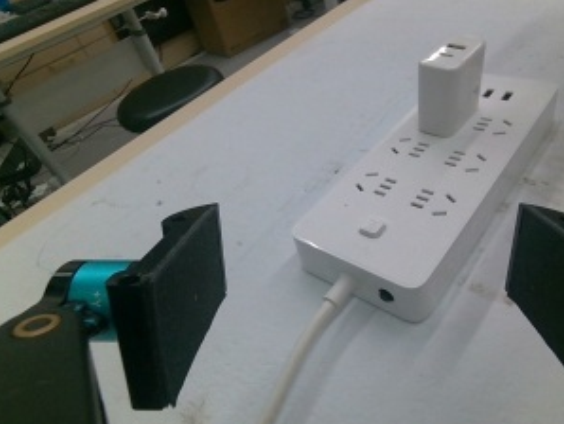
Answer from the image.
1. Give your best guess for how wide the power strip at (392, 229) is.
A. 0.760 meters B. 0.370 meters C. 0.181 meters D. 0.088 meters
D.
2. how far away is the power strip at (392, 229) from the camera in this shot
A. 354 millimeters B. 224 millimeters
B.
